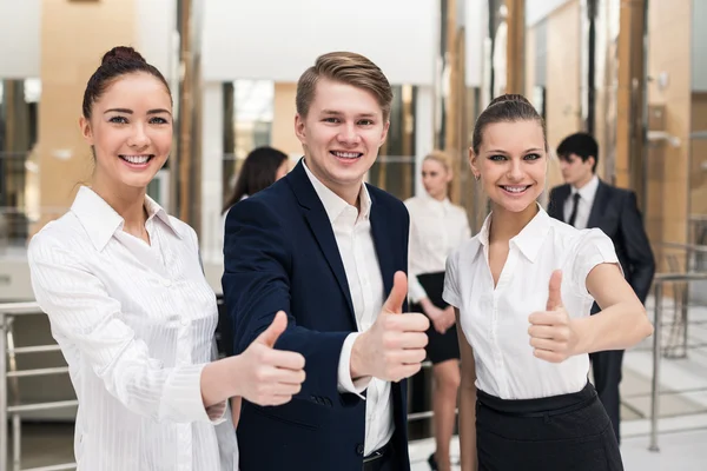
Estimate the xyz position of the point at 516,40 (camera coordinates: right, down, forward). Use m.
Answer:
(1.24, -1.48, 5.60)

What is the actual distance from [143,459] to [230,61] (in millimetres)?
8408

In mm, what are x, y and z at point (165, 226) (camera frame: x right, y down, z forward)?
(-370, -17, 1450)

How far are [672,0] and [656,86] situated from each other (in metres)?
0.81

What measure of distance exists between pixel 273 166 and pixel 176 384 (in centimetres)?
290

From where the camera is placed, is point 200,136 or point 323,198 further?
point 200,136

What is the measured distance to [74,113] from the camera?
7309mm

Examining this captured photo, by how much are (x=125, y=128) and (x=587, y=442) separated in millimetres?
1074

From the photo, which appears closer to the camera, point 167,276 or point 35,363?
point 167,276

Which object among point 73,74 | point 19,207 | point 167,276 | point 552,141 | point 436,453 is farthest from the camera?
point 19,207

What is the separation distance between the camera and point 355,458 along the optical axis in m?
1.39

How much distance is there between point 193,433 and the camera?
1342 millimetres

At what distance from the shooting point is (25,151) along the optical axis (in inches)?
366

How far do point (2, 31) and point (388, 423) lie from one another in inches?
321

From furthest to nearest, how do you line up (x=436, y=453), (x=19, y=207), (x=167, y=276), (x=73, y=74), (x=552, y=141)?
(x=19, y=207) → (x=73, y=74) → (x=552, y=141) → (x=436, y=453) → (x=167, y=276)

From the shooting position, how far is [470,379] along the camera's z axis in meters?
1.66

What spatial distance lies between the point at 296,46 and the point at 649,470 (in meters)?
7.15

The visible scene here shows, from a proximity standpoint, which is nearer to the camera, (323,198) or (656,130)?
(323,198)

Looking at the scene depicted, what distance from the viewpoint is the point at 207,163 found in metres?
9.45

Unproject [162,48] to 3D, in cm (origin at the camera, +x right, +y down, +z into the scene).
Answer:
(-171, -167, 660)

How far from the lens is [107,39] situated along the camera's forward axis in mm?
7035

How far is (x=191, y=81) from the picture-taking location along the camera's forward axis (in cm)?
589

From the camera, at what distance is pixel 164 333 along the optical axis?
1.28 meters
